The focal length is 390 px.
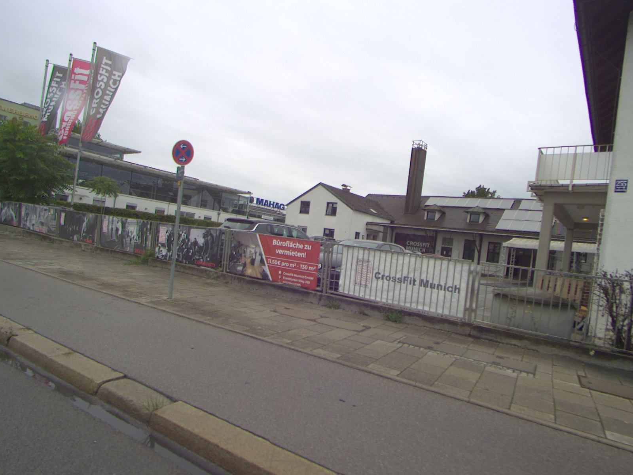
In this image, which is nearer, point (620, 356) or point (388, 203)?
point (620, 356)

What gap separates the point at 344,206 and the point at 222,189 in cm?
2288

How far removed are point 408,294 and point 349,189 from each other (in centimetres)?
4152

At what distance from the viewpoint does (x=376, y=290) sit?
24.1 feet

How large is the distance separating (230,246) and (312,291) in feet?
8.24

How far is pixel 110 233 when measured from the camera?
1200 centimetres

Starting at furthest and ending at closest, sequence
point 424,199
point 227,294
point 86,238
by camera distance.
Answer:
1. point 424,199
2. point 86,238
3. point 227,294

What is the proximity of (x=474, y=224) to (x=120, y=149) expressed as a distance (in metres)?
48.3

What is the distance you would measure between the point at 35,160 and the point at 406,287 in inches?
651

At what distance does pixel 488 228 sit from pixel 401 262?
37577 millimetres

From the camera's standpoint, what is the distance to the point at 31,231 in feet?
50.1

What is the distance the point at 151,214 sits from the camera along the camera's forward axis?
4653 cm

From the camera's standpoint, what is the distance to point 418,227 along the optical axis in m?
39.3

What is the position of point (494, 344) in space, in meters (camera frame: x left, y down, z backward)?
(-2.74, 1.57, -5.91)

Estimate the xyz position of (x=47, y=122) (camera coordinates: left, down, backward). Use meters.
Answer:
(12.43, -5.10, -18.38)

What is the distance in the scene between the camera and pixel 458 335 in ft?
20.6

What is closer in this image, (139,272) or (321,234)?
(139,272)

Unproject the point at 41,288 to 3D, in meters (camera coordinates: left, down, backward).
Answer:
(4.91, 0.89, -7.01)

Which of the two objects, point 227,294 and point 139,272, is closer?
point 227,294

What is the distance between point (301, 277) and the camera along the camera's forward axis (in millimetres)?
8156

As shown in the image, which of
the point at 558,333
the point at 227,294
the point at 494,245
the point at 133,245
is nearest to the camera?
the point at 558,333

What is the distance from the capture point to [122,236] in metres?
11.7

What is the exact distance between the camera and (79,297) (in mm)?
6442
